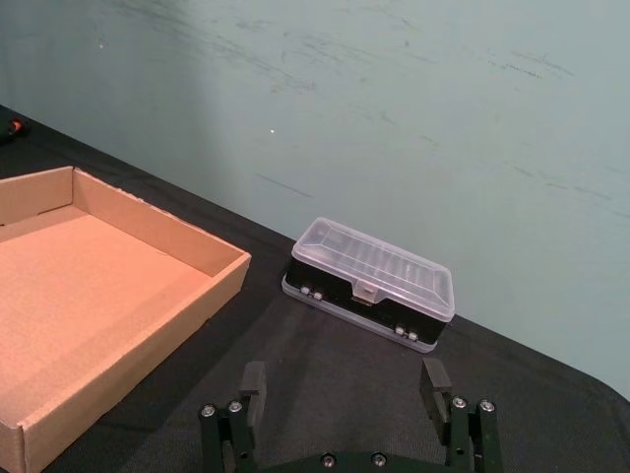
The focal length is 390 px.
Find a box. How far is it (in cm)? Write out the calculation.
Pixel: (366, 281)
Edges: (293, 251), (452, 317)
Span in the image = √((452 - 293)² + (317 - 251)²) = 172 px
Real span ≈ 15.8 cm
Depth = focal length · real span / span in the image = 390 · 15.8 / 172 = 35.8 cm
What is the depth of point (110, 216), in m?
0.374
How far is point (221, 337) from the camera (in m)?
0.305
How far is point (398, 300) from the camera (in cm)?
35.9
